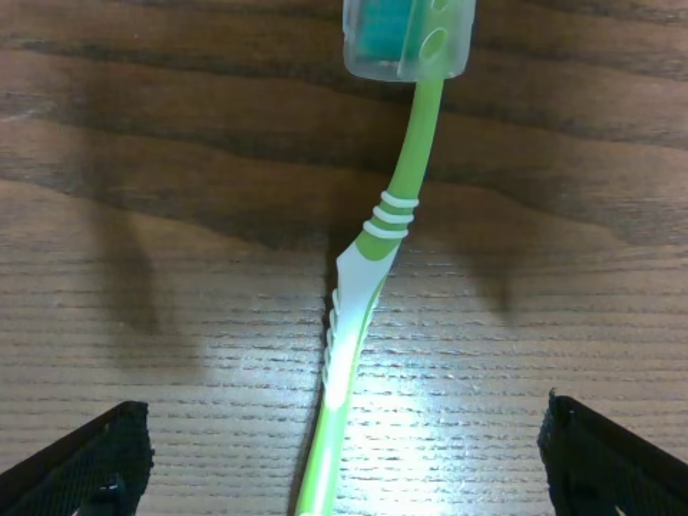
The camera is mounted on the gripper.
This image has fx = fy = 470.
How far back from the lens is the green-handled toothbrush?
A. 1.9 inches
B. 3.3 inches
B.
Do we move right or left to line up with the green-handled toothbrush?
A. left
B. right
B.
